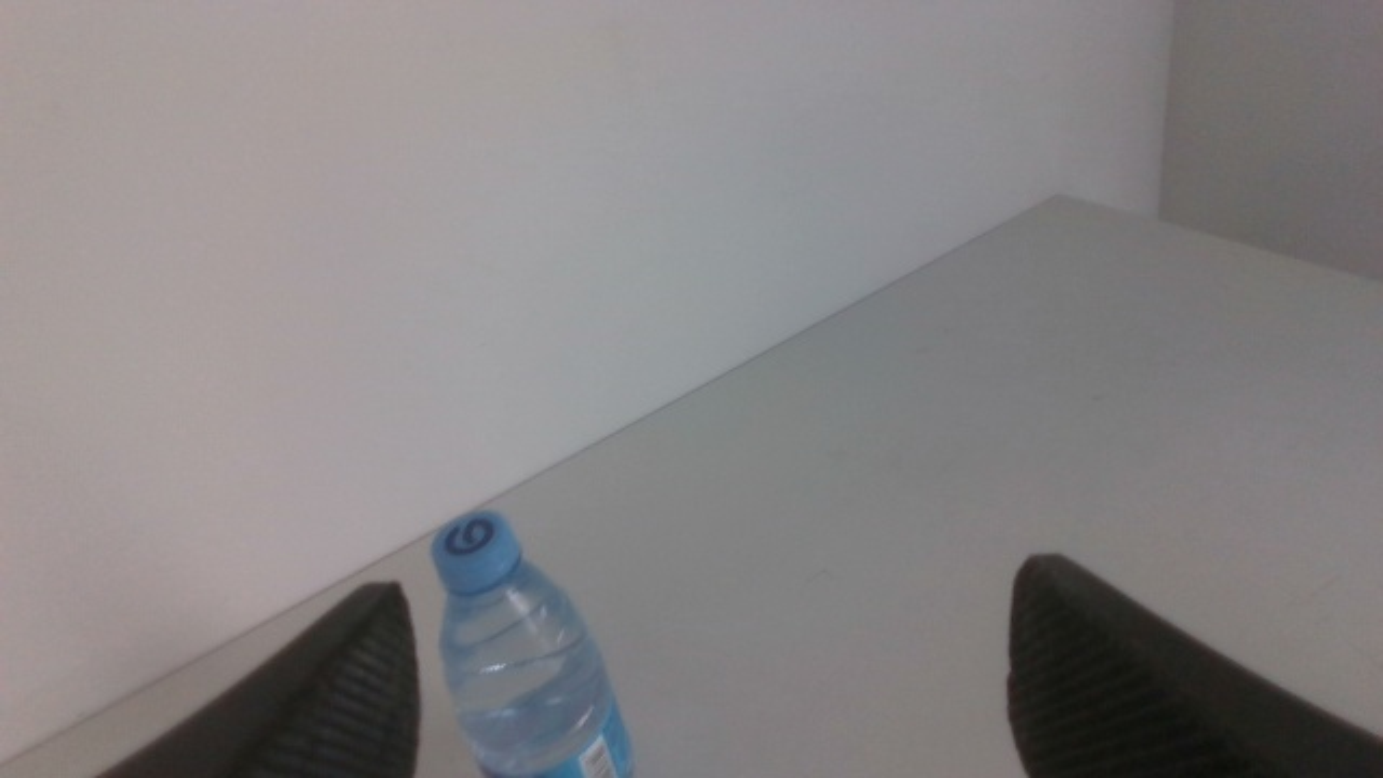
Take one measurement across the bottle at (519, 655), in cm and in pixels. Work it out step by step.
Actual span ≈ 5.9 cm
Edge pixels: (449, 679), (586, 633)
Span in pixels = sqrt((586 - 449)^2 + (679 - 633)^2) = 145 px
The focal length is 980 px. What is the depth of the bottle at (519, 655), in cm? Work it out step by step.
Distance from the camera = focal length * actual span / span in pixels = 980 * 5.9 / 145 = 39.9 cm
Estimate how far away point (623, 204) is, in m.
0.63
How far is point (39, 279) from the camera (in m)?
0.47
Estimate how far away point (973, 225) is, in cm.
83.4
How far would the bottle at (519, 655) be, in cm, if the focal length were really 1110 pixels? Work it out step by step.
Distance from the camera = focal length * actual span / span in pixels = 1110 * 5.9 / 145 = 45.2 cm
